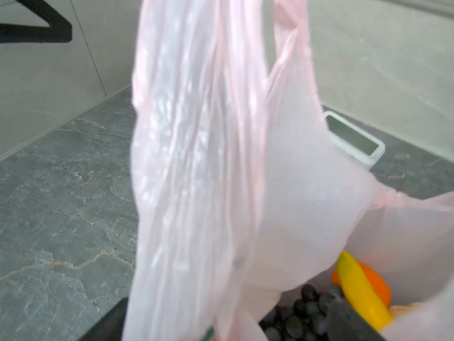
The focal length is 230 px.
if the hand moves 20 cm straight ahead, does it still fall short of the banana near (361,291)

Nope.

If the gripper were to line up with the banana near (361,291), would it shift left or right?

right

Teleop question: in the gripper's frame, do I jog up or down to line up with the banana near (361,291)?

Down.

